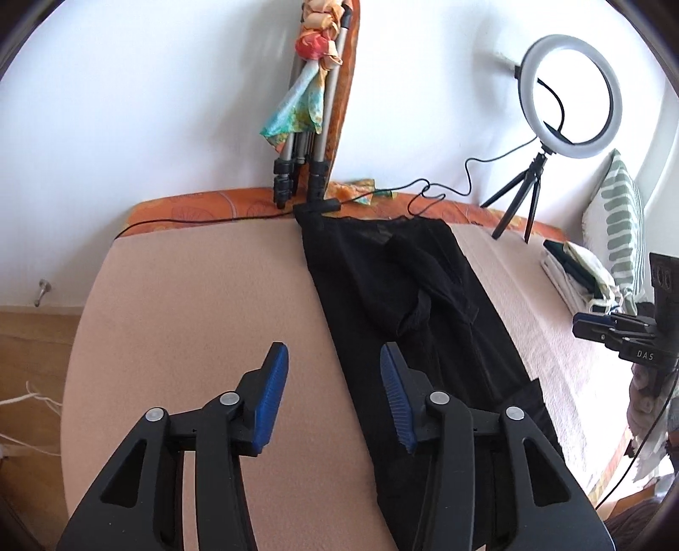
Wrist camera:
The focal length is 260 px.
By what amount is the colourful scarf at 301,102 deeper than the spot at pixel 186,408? approximately 0.075 m
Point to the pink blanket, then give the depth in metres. 204,322, 0.233 m
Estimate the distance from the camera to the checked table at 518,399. The camera can't see the checked table from here.
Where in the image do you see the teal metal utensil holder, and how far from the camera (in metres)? There isn't a teal metal utensil holder in this view.
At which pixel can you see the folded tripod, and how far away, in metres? 306,140, 0.310 m
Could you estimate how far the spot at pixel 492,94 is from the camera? approximately 0.315 m
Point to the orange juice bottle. I can't find the orange juice bottle in this picture.
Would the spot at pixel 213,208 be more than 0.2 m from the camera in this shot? yes
